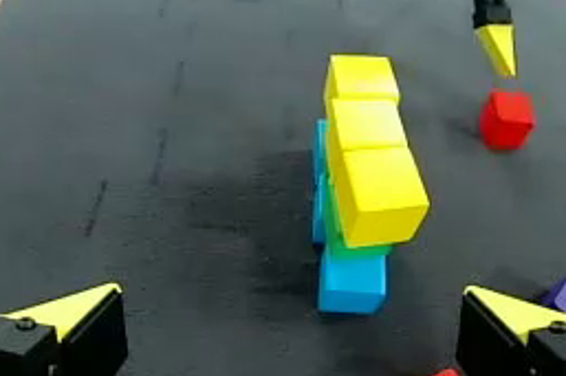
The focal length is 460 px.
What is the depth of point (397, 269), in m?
0.253
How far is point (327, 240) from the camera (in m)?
0.233
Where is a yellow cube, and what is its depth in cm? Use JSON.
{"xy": [379, 190], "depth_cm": 18.2}
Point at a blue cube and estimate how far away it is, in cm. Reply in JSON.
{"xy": [349, 280], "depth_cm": 21.6}
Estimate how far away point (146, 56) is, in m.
0.359
